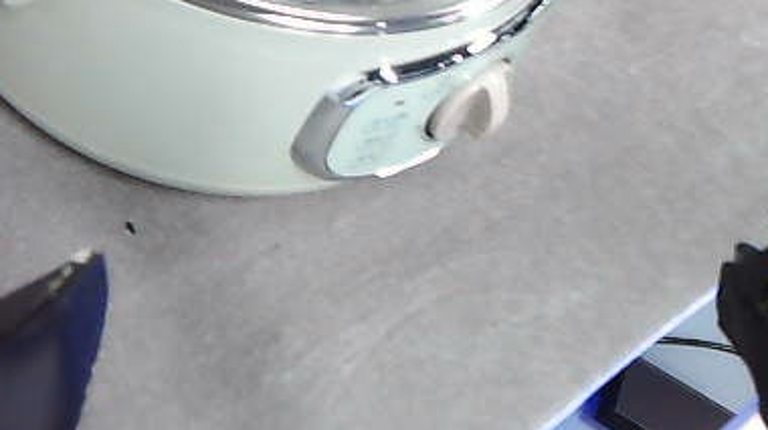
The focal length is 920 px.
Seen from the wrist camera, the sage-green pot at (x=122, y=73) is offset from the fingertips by 3.7 inches to the left.
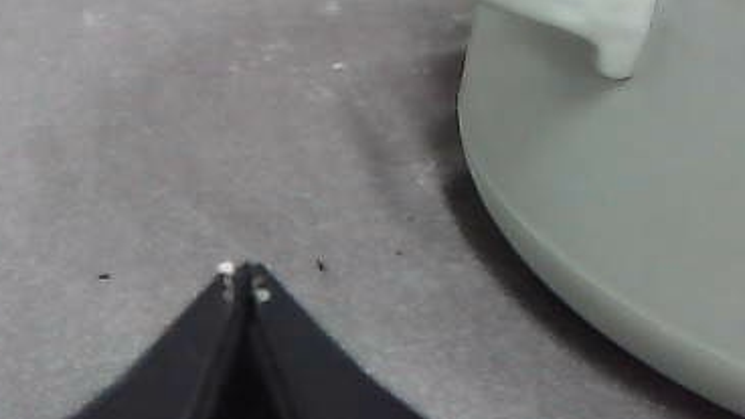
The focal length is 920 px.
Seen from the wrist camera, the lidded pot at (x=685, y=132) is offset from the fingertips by 4.0 inches to the right.
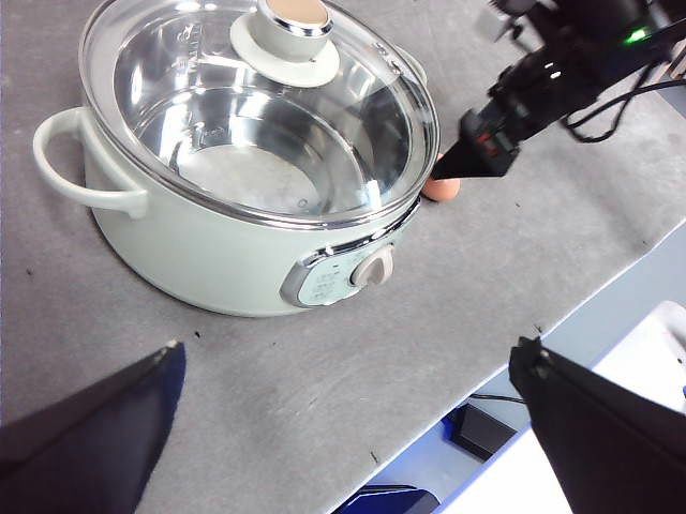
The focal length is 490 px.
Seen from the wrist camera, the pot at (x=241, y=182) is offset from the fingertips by 3.8 inches to the left.
